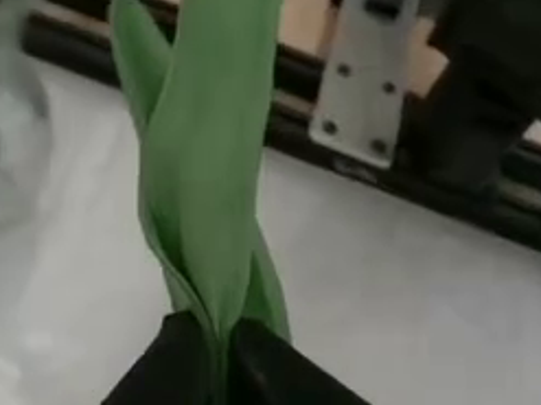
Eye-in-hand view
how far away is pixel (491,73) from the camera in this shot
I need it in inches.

Estimated at 14.9 in.

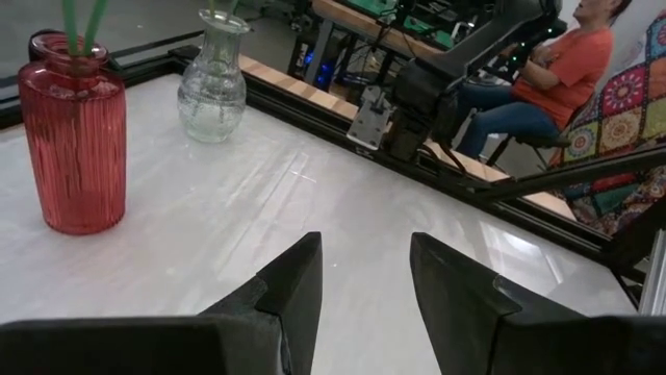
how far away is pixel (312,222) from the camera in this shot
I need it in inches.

Estimated at 13.8 in.

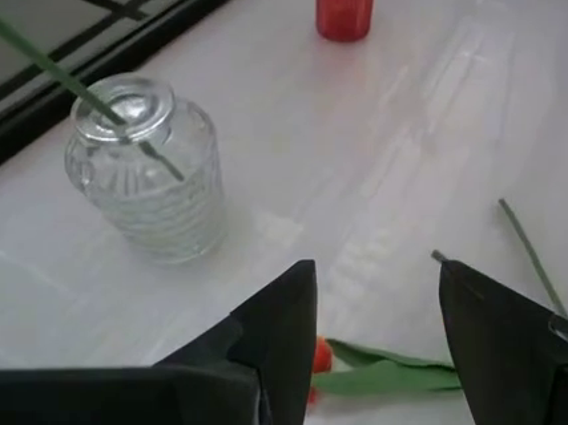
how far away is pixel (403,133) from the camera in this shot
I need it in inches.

Estimated at 12.9 in.

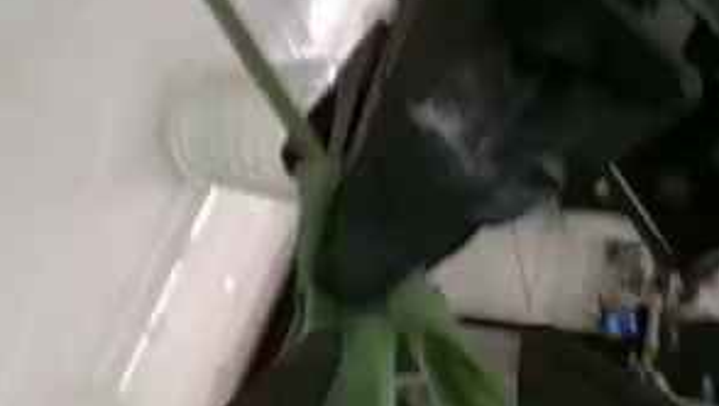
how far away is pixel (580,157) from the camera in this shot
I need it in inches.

Estimated at 6.4 in.

